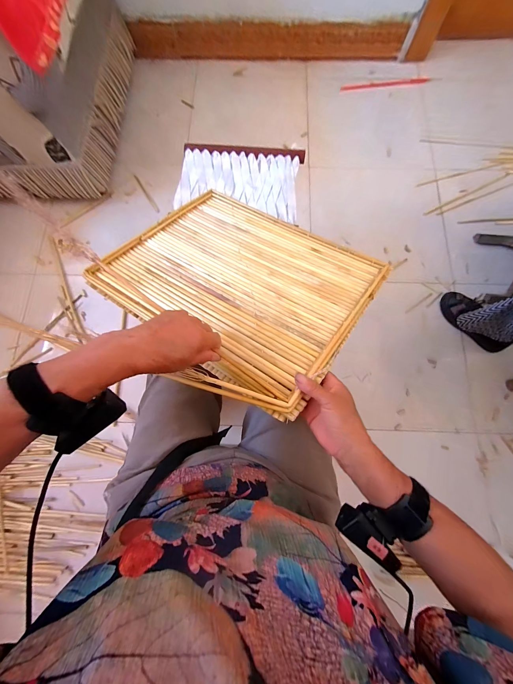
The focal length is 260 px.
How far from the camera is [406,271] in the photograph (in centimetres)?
86.6

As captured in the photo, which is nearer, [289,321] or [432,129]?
[289,321]

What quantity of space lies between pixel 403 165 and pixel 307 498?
1.165m

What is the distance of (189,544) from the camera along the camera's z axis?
22.2 centimetres

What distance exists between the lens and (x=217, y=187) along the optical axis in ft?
2.060

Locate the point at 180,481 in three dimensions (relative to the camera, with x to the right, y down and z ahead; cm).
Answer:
(-10.5, 19.4, 35.5)

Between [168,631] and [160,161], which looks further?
[160,161]

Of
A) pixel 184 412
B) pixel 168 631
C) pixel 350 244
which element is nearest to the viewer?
pixel 168 631

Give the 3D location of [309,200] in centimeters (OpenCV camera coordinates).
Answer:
(19.8, -52.8, 95.0)

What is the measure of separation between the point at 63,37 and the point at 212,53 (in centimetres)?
75.2

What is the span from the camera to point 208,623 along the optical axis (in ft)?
0.516

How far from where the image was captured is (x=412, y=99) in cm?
100.1

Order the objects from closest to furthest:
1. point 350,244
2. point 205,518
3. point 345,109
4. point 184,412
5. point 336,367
point 205,518 → point 184,412 → point 336,367 → point 350,244 → point 345,109

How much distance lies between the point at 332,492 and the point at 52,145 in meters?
1.123

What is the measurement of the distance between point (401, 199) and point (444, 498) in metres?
0.966

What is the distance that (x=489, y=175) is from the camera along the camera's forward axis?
904mm

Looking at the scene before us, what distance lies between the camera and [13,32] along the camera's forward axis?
1.584 feet

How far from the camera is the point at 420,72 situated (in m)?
1.028

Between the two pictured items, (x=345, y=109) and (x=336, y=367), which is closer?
(x=336, y=367)

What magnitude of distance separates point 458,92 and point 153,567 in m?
1.610

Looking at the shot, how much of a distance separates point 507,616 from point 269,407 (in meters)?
0.269

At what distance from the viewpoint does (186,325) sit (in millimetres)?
307

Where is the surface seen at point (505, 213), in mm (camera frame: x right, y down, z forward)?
(842, -433, 862)
